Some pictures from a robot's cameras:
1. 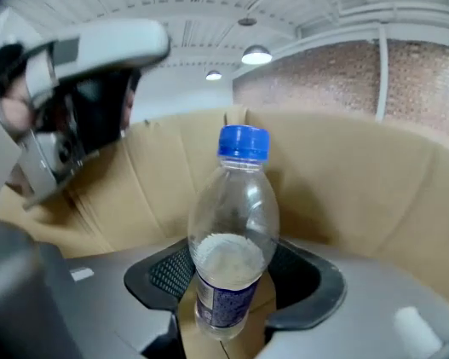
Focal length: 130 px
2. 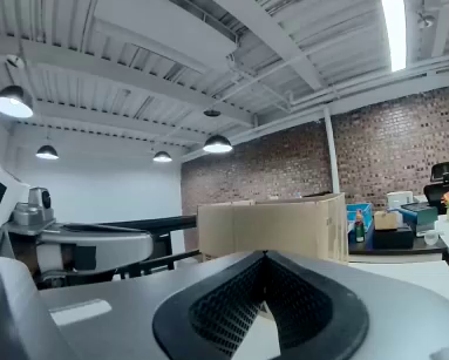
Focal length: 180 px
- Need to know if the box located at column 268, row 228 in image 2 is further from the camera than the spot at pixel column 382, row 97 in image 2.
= no
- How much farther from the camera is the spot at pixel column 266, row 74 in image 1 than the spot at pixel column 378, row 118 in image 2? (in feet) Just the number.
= 3.0
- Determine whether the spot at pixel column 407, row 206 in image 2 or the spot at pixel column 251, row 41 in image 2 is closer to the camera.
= spot at pixel column 407, row 206 in image 2
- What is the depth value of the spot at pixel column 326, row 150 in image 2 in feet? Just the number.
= 9.2
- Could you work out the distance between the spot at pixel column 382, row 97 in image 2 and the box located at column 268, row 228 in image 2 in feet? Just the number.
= 10.6
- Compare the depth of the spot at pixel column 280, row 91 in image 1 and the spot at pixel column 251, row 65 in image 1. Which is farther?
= spot at pixel column 251, row 65 in image 1
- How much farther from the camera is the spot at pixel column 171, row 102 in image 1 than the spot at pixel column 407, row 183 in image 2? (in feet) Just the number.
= 9.4
